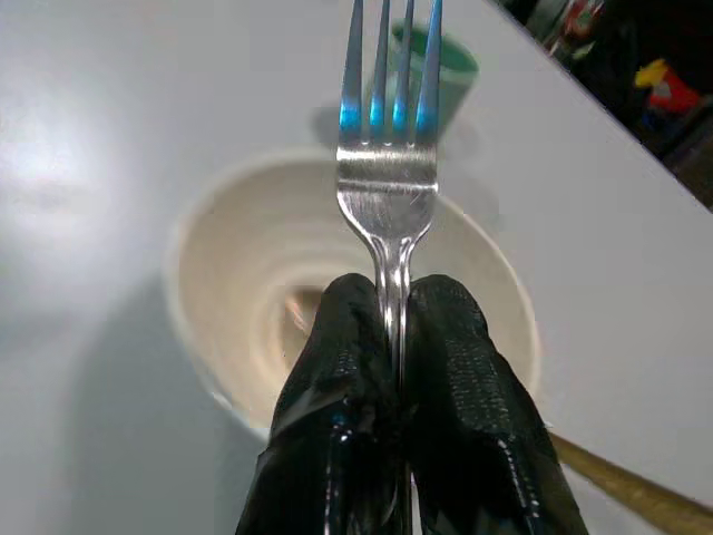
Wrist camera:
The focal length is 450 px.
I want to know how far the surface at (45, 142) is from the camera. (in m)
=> 0.255 meters
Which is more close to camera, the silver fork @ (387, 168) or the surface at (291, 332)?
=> the silver fork @ (387, 168)
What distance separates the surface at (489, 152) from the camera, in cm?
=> 41.8 centimeters
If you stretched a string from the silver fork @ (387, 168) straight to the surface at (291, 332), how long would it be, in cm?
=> 13.2 centimeters
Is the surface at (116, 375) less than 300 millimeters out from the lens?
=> yes
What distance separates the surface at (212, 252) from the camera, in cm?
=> 19.4 centimeters
